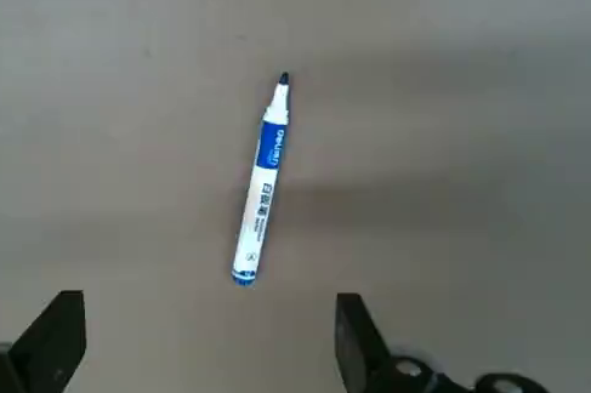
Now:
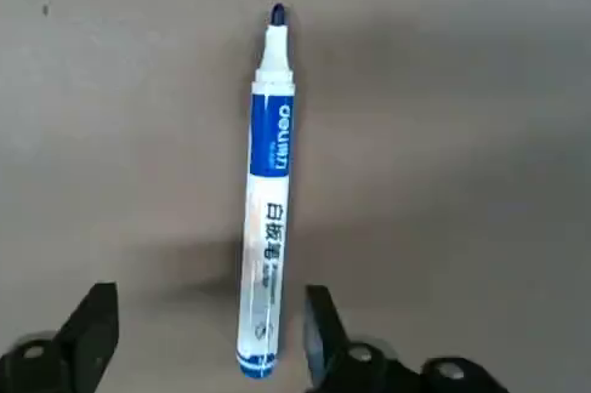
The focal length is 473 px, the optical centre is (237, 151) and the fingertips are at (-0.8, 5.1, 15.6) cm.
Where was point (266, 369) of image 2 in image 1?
[250, 279]
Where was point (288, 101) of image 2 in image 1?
[283, 127]
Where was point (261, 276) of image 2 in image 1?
[253, 225]
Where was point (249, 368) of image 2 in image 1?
[238, 277]
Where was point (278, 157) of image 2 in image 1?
[273, 158]
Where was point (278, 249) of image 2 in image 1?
[266, 210]
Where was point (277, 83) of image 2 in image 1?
[278, 116]
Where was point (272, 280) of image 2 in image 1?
[260, 227]
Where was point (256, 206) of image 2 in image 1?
[257, 184]
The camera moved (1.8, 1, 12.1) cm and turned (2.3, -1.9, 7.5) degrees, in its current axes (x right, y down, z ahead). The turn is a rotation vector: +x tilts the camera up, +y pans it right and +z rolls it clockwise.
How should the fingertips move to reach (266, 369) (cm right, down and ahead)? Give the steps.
Match in image 1: (250, 279)
Lens distortion: small
Corrected for the turn = (250, 279) rotated by (-2.3, 1.9, -7.5) degrees = (284, 296)
Shift in y = 296 - 369 = -73 px
Pixels from centre = 296 - 151 = 145 px
Depth = (focal length × move down - pixels from centre × move ahead) / shift = (473 × 1 - 145 × 12.1) / (-73) = (473 - 1754.5) / (-73) = -1281.5 / (-73) = 17.6 cm
Right of the camera = (x - centre x) × depth / focal length = (266 - 237) × 17.6 / 473 = 1.1 cm
Down from the camera = (y - centre y) × depth / focal length = (369 - 151) × 17.6 / 473 = 8.1 cm
From the fingertips = (right, down, depth) - fingertips = (1.1, 8.1, 17.6) - (-0.8, 5.1, 15.6) = (1.9, 3.0, 2.0) cm
Between the fingers? no
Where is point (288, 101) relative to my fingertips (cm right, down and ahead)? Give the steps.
Match in image 1: (283, 127)
Lens distortion: small
Corrected for the turn = (283, 127) rotated by (-2.3, 1.9, -7.5) degrees = (296, 139)
Shift in y = 139 - 101 = 38 px
Pixels from centre = 139 - 151 = -12 px
Depth = (focal length × move down - pixels from centre × move ahead) / shift = (473 × 1 - (-12) × 12.1) / 38 = (473 - (-145.2)) / 38 = 618.2 / 38 = 16.3 cm
Right of the camera = (x - centre x) × depth / focal length = (288 - 237) × 16.3 / 473 = 1.8 cm
Down from the camera = (y - centre y) × depth / focal length = (101 - 151) × 16.3 / 473 = -1.7 cm
From the fingertips = (right, down, depth) - fingertips = (1.8, -1.7, 16.3) - (-0.8, 5.1, 15.6) = (2.6, -6.8, 0.7) cm
Between the fingers? no
